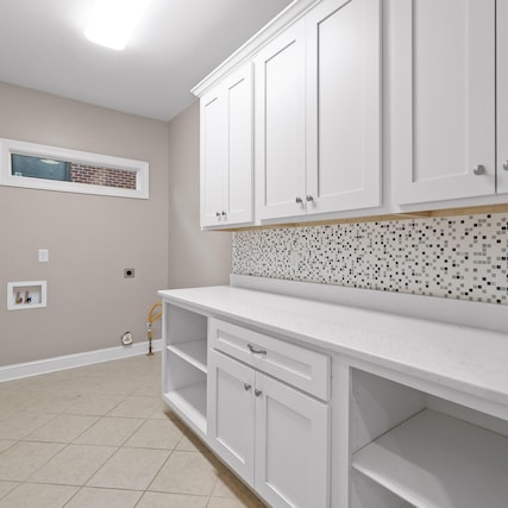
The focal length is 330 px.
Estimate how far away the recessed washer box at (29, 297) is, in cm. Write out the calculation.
Edge pixels: (6, 295), (46, 295)
True size ≈ 38.9 cm
Size in the image = 46 − 6 = 40 px
Distance from the camera = focal length × true size ÷ size in the image = 330 × 38.9 ÷ 40 = 320.9 cm
